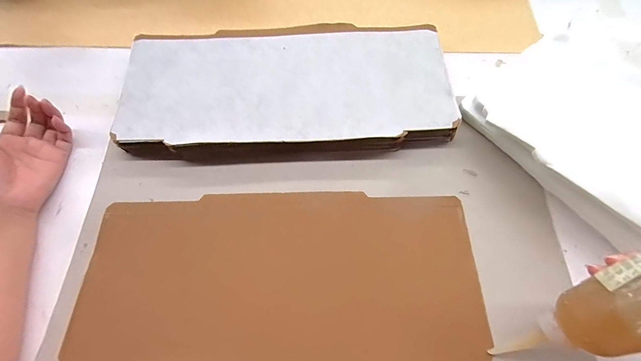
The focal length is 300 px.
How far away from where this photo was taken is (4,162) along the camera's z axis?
341 mm

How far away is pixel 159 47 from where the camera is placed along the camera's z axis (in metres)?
0.430

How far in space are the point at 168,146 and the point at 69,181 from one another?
0.135 metres

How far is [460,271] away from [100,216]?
422 millimetres

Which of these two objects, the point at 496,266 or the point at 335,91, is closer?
the point at 496,266

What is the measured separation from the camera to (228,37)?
0.439m

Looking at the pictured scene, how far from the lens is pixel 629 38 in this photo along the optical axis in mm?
450

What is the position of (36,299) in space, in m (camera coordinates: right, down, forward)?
(-0.299, 0.125, 0.320)

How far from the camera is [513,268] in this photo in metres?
0.337

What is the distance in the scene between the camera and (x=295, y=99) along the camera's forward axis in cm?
39.6

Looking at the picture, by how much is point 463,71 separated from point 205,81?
0.367 meters

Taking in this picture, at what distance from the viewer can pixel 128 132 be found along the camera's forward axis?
0.384 metres

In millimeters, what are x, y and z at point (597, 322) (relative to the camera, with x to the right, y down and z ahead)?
(209, 108, 230)

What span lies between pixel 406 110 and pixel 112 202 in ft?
1.242

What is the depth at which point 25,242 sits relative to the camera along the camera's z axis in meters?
0.332

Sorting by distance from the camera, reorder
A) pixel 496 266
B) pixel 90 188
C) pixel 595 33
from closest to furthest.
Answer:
1. pixel 496 266
2. pixel 90 188
3. pixel 595 33

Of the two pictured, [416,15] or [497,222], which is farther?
[416,15]

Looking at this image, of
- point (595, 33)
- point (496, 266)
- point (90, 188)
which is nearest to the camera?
point (496, 266)

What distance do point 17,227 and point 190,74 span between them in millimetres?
261

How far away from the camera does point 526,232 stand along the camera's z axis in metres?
0.354

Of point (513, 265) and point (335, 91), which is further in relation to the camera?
point (335, 91)

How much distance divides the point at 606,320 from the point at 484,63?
355 mm

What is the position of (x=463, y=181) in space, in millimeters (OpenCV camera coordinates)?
(177, 1, 377)
